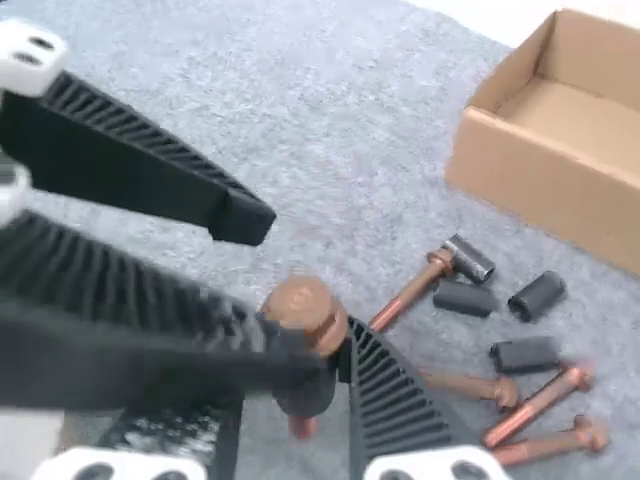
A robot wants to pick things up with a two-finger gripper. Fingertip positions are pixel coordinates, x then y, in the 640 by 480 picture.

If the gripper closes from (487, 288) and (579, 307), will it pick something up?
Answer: No

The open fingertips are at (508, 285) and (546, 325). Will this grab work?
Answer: Yes

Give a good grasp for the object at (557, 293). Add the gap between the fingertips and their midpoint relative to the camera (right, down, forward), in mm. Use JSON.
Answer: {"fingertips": [[512, 277], [561, 322]], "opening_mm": 39, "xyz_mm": [132, 38, 291]}

